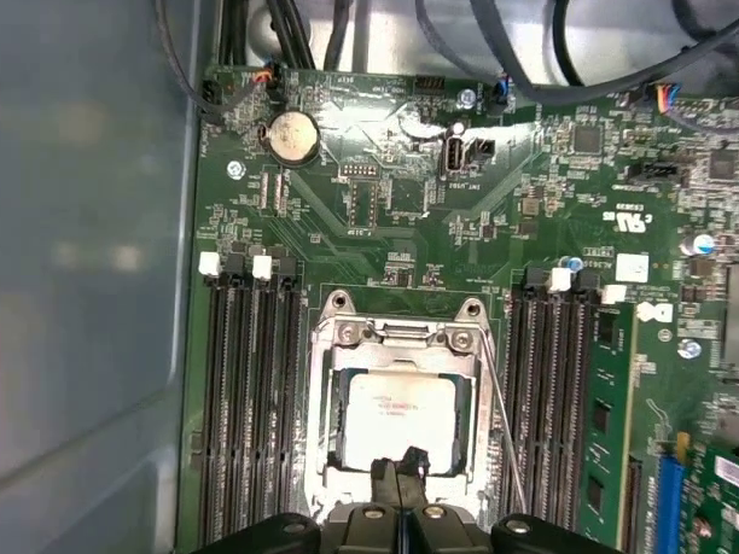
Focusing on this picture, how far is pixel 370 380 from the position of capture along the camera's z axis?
0.19m

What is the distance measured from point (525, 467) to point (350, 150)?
0.15 m

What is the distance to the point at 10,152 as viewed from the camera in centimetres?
10.2

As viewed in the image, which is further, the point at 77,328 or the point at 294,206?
the point at 294,206

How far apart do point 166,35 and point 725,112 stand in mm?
226

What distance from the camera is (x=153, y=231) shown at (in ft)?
0.56

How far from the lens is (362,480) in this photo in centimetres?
19.4

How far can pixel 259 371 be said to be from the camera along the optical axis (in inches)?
7.81

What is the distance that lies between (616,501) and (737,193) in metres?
0.14

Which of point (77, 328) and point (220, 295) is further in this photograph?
point (220, 295)

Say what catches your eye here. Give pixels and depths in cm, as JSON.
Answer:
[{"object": "socket", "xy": [399, 402], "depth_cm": 19.4}]

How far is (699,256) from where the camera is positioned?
204 mm

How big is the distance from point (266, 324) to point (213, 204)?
0.06 m

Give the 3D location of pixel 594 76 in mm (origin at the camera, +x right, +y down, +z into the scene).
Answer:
(102, -91, 217)

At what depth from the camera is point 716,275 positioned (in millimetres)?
203

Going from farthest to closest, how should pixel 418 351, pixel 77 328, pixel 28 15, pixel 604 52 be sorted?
1. pixel 604 52
2. pixel 418 351
3. pixel 77 328
4. pixel 28 15

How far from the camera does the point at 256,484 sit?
200mm

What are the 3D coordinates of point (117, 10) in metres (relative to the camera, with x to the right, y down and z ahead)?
(-0.075, -0.079, 0.140)
